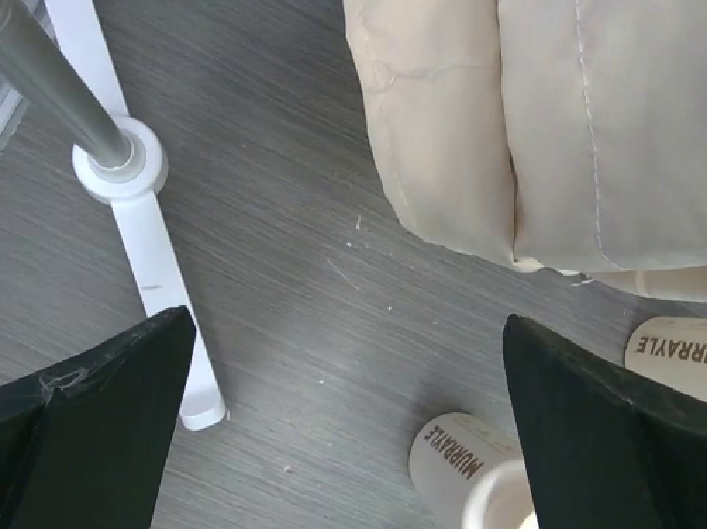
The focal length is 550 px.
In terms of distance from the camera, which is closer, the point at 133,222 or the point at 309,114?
the point at 133,222

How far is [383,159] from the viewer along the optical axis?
0.645 feet

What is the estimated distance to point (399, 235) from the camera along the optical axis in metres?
0.413

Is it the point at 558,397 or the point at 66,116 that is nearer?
the point at 558,397

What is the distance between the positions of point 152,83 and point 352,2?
245 mm

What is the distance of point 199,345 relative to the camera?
0.369 metres

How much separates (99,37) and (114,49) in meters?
0.017

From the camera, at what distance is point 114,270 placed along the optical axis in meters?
0.383

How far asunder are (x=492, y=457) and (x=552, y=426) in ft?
0.673

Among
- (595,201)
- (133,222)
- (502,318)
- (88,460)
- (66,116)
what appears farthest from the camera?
(502,318)

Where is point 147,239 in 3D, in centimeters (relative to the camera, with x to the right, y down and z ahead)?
(-13.7, -1.6, 36.7)

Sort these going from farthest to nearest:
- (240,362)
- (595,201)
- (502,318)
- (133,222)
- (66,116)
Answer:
(502,318)
(240,362)
(133,222)
(66,116)
(595,201)

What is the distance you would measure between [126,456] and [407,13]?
0.511 feet

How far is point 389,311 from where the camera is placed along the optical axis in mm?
409

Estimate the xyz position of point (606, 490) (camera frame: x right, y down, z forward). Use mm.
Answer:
(42, 38, 91)

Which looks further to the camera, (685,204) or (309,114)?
(309,114)

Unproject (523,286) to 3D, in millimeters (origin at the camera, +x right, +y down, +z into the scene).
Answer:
(131, 17, 425)

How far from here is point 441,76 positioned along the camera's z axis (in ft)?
0.573

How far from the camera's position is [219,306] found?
0.391 metres

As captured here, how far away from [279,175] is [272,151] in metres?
0.018

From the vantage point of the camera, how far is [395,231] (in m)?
0.413

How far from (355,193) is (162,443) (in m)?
0.300

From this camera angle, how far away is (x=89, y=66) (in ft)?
1.221
